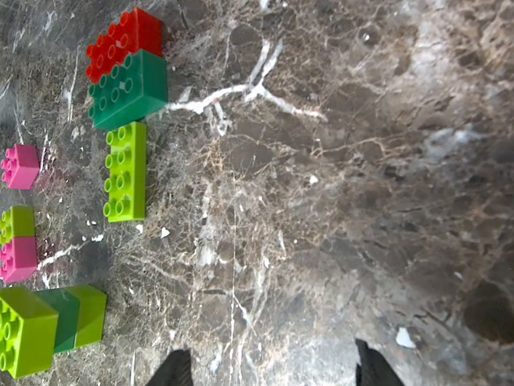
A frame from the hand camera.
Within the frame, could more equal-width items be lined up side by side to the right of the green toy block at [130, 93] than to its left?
yes

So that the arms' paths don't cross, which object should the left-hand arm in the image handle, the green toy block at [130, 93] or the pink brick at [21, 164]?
the pink brick

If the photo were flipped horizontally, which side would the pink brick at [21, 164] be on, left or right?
right

